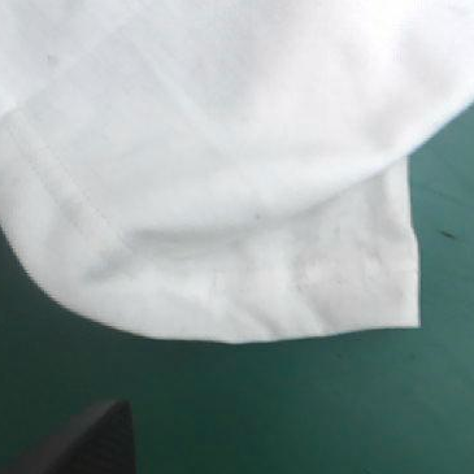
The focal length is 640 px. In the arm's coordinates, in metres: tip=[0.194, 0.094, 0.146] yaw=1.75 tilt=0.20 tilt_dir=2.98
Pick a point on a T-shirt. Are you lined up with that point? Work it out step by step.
T-shirt: at (203, 156)
Where the gripper would land: (307, 348)
Offset right in the image ≈ -0.030 m
Offset up in the image ≈ 0.055 m
Image right, in the arm's axes = (cos(yaw), sin(yaw)) = (cos(1.75), sin(1.75)) = (-0.178, 0.984)
Image up, in the arm's axes = (-sin(yaw), cos(yaw)) = (-0.984, -0.178)
Move = offset right * image right + offset up * image up = -0.030 * (-0.178, 0.984) + 0.055 * (-0.984, -0.178) = (-0.049, -0.039) m
Target = tip + move = (0.194, 0.094) + (-0.049, -0.039) = (0.145, 0.055) m
Distance to move = sqrt((-0.049)^2 + (-0.039)^2) = 0.063 m
Lined up (within 0.02 m)? 0.063 >= 0.02, so no
